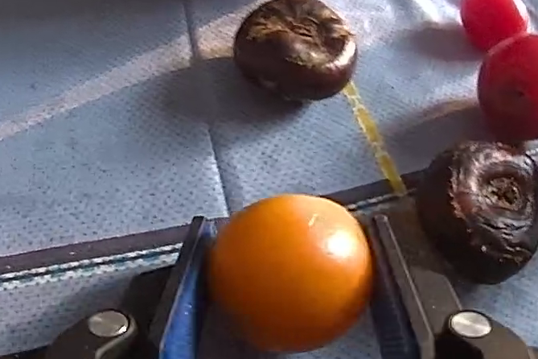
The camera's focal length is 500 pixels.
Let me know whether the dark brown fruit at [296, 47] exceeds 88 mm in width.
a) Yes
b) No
b) No

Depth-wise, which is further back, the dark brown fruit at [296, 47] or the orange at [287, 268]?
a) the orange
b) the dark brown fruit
b) the dark brown fruit

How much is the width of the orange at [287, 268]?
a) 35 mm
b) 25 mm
a) 35 mm

